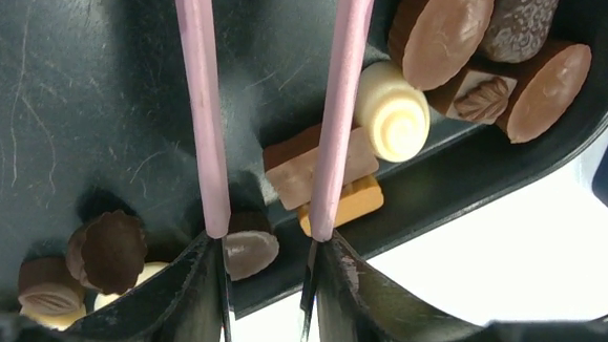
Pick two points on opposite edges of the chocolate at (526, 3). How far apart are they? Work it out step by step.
True size ≈ 1.9 cm
Endpoints: (495, 0), (557, 6)
Size in the image = √((557 − 495)² + (6 − 0)²) = 62 px
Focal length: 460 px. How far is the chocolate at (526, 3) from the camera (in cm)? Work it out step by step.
Distance = focal length × true size / size in the image = 460 × 1.9 / 62 = 14.1 cm
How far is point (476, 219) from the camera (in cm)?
21.5
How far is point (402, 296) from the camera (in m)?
0.087
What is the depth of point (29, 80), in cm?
13.2
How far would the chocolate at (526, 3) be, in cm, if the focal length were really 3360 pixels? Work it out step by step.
Distance = focal length × true size / size in the image = 3360 × 1.9 / 62 = 103.0 cm
